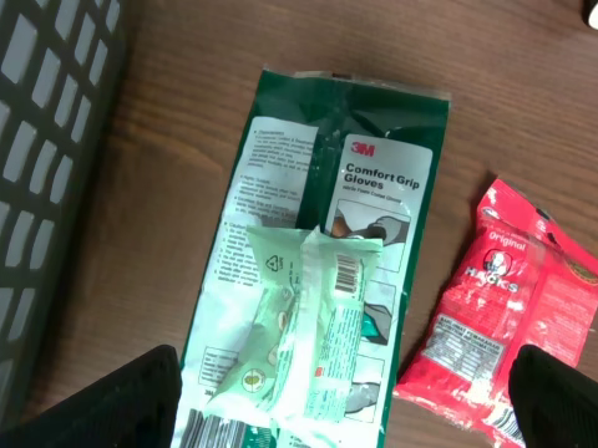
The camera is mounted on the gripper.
Operator: Please tell me the depth of the spot at pixel <358, 120> as seen from the camera. Tell me briefly.
Robot: The spot at pixel <358, 120> appears at a camera distance of 0.277 m.
Operator: Please tell me the depth of the spot at pixel <477, 256> as seen from the camera. Tell me briefly.
Robot: The spot at pixel <477, 256> appears at a camera distance of 0.262 m.
Operator: Please tell me the depth of the spot at pixel <264, 148> as seen from the camera. Tell me briefly.
Robot: The spot at pixel <264, 148> appears at a camera distance of 0.281 m.
